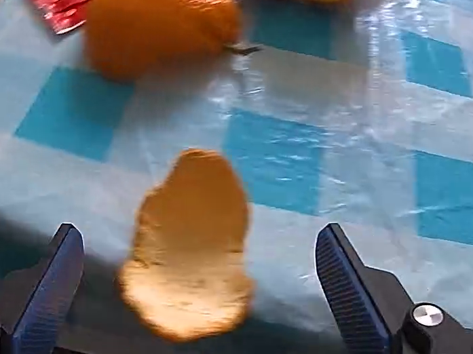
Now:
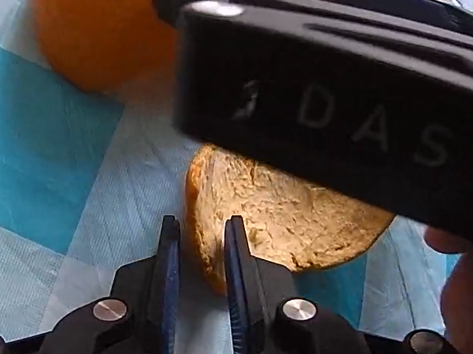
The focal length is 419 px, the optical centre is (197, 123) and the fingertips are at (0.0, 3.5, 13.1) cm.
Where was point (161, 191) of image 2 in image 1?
[158, 127]
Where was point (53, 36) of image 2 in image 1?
[91, 53]
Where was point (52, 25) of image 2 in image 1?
[88, 47]
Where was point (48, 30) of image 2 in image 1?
[87, 51]
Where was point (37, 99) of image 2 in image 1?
[87, 88]
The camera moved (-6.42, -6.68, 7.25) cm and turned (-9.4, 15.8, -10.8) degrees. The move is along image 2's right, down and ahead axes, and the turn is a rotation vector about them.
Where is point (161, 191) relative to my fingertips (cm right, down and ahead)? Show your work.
Same point in image 1: (158, 127)
Lens distortion: small
With the camera's turn undone = (158, 127) rotated by (9.4, -15.8, 10.8) degrees = (41, 36)
Parallax in y = 36 - 191 = -155 px
Pixels from centre = 36 - 123 = -87 px
Depth = (focal length · move down - pixels from centre · move ahead) / parallax = (419 · (-6.68) - (-87) · 7.25) / (-155) = (-2798.92 - (-630.75)) / (-155) = -2168.17 / (-155) = 14.0 cm
Right of the camera = (x - centre x) · depth / focal length = (161 - 197) · 14.0 / 419 = -1.2 cm
Down from the camera = (y - centre y) · depth / focal length = (191 - 123) · 14.0 / 419 = 2.3 cm
Offset = (right, down, depth) - fingertips = (-1.2, 2.3, 14.0) - (0.0, 3.5, 13.1) = (-1.2, -1.2, 0.9) cm
Would the fingertips close on that exact spot? maybe
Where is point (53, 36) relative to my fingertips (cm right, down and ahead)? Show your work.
Same point in image 1: (91, 53)
Lens distortion: large, but it mostly cancels out here
With the camera's turn undone = (91, 53) rotated by (9.4, -15.8, 10.8) degrees = (-28, -68)
Parallax in y = -68 - 36 = -104 px
Pixels from centre = -68 - 123 = -191 px
Depth = (focal length · move down - pixels from centre · move ahead) / parallax = (419 · (-6.68) - (-191) · 7.25) / (-104) = (-2798.92 - (-1384.75)) / (-104) = -1414.17 / (-104) = 13.6 cm
Right of the camera ≈ -5.0 cm
Down from the camera ≈ -3.0 cm
Offset = (right, down, depth) - fingertips = (-5.0, -3.0, 13.6) - (0.0, 3.5, 13.1) = (-5.0, -6.5, 0.5) cm
Would the fingertips close on that exact spot? no
